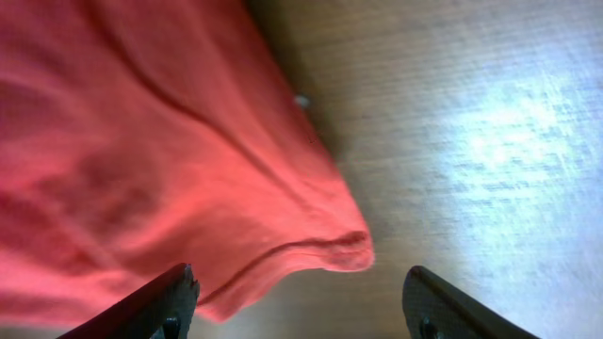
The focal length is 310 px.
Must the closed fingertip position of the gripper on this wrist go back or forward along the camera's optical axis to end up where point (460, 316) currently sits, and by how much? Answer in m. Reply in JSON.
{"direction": "back", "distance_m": 0.030}

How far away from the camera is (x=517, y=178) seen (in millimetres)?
116

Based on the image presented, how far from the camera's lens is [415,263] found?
0.148 meters

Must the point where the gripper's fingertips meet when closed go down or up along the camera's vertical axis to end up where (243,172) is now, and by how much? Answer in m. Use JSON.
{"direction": "up", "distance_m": 0.033}

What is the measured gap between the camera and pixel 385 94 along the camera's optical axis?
0.102 meters

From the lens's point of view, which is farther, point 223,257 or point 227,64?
point 223,257

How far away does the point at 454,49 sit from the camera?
9.2 cm

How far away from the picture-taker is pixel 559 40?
88 mm

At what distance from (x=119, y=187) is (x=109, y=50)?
2.34 inches

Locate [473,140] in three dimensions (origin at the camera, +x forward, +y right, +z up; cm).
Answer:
(10.9, 6.2, 1.0)

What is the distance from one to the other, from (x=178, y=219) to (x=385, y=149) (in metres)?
0.097

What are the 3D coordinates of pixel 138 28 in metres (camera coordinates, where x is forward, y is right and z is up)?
(0.095, -0.050, 0.044)

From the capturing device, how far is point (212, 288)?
0.166 metres

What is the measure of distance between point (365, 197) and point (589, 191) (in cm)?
8.4

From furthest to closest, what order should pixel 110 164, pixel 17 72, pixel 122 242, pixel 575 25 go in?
pixel 122 242
pixel 110 164
pixel 17 72
pixel 575 25

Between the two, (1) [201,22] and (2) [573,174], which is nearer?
(1) [201,22]

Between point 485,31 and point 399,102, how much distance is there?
31mm

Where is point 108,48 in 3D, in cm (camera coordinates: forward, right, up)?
(10.0, -6.3, 4.0)

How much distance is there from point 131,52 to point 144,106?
0.063ft

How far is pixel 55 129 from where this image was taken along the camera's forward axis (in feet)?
0.387

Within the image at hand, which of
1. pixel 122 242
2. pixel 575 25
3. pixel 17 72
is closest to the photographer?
pixel 575 25

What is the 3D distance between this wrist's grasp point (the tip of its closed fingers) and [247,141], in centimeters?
5.2

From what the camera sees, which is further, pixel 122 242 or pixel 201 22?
pixel 122 242

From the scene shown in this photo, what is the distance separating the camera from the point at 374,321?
0.181 m

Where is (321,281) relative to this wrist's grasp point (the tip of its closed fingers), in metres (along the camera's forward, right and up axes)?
(0.068, 0.012, -0.025)

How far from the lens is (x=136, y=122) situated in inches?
4.53

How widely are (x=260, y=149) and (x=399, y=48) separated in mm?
58
